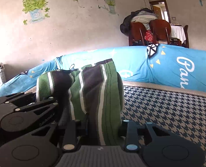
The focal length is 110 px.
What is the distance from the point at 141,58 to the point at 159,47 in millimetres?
104

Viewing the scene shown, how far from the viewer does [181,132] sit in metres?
0.205

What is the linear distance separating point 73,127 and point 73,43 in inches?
51.47

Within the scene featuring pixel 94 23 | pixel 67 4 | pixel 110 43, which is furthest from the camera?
pixel 110 43

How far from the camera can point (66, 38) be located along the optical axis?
1151 mm

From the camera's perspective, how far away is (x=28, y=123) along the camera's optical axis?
0.080 m

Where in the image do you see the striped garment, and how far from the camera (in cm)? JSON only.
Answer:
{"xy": [93, 90], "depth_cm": 16.0}

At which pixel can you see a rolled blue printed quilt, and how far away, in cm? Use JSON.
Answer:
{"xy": [164, 65], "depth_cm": 39.8}

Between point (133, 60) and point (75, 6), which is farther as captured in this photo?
point (75, 6)

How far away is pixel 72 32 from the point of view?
1179mm

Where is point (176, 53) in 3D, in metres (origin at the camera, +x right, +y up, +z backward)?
(0.305, 0.130, -0.358)

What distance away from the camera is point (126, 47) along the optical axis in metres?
0.510

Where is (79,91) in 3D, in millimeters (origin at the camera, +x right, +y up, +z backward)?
(-39, -13, -174)

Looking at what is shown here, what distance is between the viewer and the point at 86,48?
4.450 ft

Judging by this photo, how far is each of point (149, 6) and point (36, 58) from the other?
321.7cm

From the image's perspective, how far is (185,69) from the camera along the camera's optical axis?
338mm

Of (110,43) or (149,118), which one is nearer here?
(149,118)

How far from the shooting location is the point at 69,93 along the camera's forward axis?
18.1 cm

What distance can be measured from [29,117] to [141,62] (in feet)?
1.528
